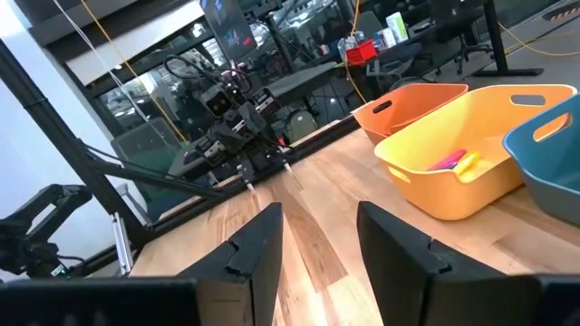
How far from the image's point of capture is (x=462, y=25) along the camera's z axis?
2561mm

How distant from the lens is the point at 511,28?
3.776m

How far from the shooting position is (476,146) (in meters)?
0.438

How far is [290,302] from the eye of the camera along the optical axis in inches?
13.51

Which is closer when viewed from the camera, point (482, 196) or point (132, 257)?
point (482, 196)

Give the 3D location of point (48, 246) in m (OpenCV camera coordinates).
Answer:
(-0.606, 0.207, 0.717)

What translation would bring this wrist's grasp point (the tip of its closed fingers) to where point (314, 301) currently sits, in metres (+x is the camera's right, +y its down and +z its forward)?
(0.013, 0.137, 0.220)

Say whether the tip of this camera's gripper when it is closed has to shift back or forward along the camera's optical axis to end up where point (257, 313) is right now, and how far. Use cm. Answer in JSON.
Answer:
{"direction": "back", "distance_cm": 4.4}

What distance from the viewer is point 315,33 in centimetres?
327.5

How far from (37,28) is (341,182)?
3.734 meters

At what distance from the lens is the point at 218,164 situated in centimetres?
59.5

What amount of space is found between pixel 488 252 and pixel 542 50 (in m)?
3.886

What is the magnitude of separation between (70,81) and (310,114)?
2.570 metres

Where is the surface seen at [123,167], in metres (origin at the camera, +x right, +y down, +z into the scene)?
(-0.403, 0.012, 0.691)

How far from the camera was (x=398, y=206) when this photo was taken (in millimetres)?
409

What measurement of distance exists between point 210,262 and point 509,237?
1.061 ft

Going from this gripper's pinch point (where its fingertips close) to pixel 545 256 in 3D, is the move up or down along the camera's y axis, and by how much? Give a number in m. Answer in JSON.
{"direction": "down", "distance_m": 0.063}

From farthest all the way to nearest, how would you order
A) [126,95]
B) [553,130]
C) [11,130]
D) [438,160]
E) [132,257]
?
[126,95] > [11,130] > [132,257] > [438,160] > [553,130]

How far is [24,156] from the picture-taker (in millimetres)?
2292

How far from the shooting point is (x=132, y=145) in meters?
2.500

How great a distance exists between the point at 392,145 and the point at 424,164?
6.1 centimetres

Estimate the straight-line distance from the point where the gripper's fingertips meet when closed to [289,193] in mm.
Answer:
514

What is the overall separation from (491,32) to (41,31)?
172.19 inches

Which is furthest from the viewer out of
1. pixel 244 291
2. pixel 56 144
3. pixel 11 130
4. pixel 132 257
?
pixel 11 130

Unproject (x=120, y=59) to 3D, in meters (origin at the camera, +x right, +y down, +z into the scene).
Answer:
(-1.909, -1.142, 3.210)

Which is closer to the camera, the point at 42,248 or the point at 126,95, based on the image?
the point at 42,248

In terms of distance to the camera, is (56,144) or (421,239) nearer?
(421,239)
